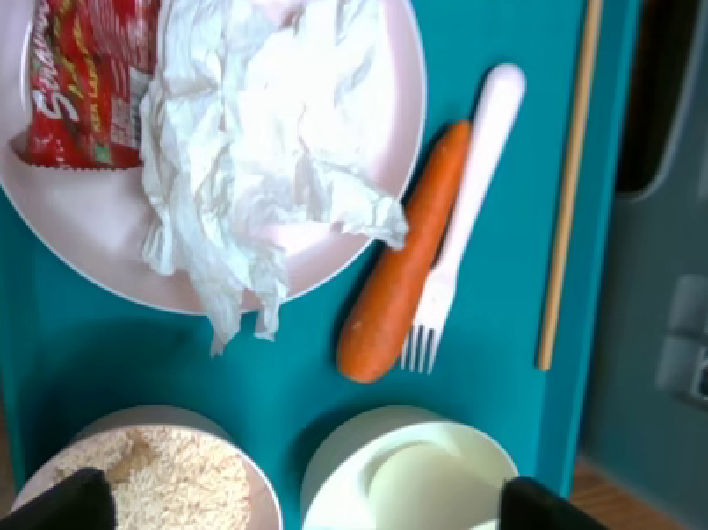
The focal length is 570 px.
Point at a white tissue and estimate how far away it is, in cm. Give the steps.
Position in the image: (260, 102)
Opposite edges: (145, 166), (364, 162)
Span in the image = √((364 - 145)² + (166 - 162)²) = 219 px
Real span ≈ 9.8 cm
Depth = focal length · real span / span in the image = 570 · 9.8 / 219 = 25.5 cm
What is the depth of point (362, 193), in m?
0.252
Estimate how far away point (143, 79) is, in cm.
23.3
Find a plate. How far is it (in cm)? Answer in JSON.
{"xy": [88, 216], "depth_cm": 25.2}
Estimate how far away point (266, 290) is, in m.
0.251
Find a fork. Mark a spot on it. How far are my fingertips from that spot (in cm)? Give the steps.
Where the fingertips would meet: at (302, 498), depth ≈ 9.5 cm
Fork: at (503, 92), depth ≈ 27.4 cm
Ahead = object depth - fingertip depth = 27.4 - 9.5 = 17.9 cm
Right of the fingertips ≈ 9.5 cm
Down from the fingertips ≈ -13.2 cm
Distance = √(ahead² + right² + down²) = √(17.9² + 9.5² + (-13.2)²) = 24.2 cm
